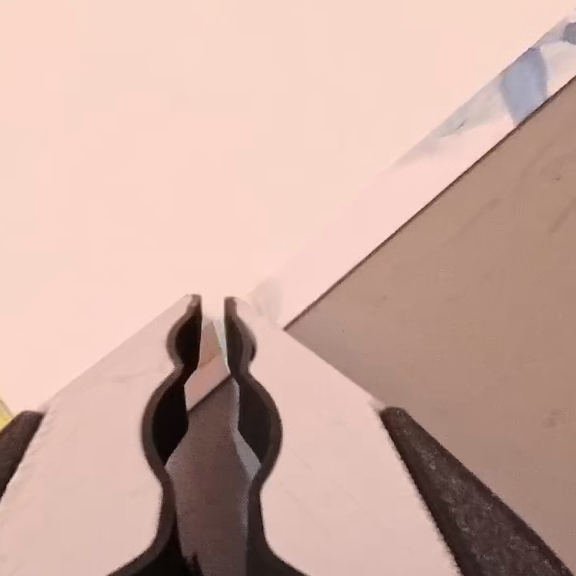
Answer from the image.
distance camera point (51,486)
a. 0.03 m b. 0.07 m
b.
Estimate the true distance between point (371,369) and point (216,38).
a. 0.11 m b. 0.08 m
a.
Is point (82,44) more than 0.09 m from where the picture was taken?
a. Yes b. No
a.
